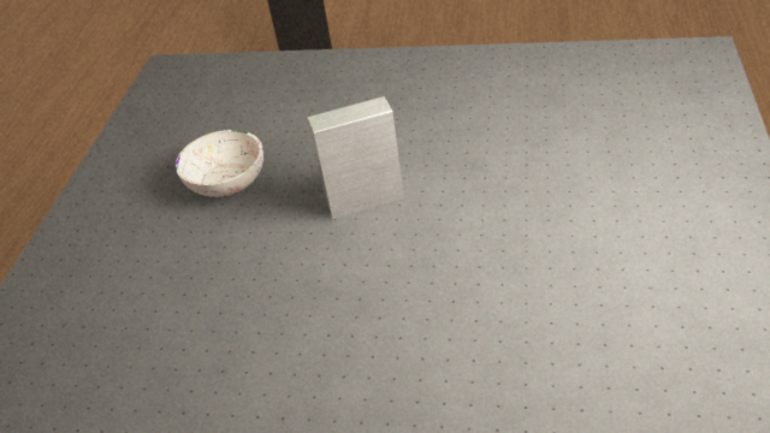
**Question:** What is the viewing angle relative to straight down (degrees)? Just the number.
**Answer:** 48

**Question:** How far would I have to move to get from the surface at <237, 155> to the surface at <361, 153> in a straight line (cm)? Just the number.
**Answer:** 23

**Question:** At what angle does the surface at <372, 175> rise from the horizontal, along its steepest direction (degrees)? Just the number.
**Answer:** 90

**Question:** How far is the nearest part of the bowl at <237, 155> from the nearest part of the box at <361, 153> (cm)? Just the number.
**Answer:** 9

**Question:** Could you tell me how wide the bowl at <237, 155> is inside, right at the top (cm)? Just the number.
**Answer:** 11

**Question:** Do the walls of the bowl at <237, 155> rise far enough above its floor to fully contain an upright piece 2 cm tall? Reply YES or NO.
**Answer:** YES

